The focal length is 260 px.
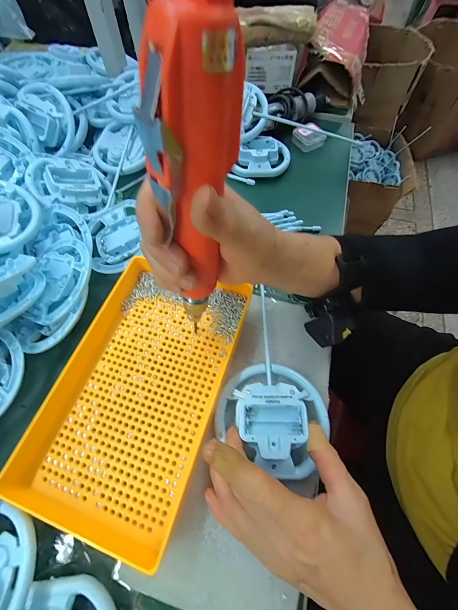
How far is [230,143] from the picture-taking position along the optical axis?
0.443ft

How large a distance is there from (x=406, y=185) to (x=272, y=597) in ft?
4.673

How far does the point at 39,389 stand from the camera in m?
0.292

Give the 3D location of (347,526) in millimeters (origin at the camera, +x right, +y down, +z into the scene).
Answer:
(81, 151, 180)

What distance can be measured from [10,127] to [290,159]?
0.408 m

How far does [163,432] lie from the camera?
0.803 ft

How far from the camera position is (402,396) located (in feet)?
1.129

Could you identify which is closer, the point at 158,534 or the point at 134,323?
the point at 158,534

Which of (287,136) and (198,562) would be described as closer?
(198,562)

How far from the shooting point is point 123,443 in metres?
0.243

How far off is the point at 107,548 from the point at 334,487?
0.171 m

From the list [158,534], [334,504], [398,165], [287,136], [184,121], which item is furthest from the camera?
[398,165]

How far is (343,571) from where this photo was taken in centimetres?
16.3

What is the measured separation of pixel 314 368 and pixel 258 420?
84 millimetres

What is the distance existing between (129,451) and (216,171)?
0.242 meters

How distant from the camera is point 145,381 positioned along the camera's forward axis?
0.266 meters

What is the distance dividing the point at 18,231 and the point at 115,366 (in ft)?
0.646

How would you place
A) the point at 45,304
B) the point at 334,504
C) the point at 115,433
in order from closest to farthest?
the point at 334,504
the point at 115,433
the point at 45,304

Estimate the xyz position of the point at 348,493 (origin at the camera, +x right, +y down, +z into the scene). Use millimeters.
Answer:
(90, 141, 197)

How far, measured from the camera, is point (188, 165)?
4.96 inches

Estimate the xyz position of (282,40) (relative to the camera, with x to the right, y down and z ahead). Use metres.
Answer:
(0.095, -0.467, 0.463)

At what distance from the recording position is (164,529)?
0.213 m

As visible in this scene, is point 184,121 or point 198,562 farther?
point 198,562
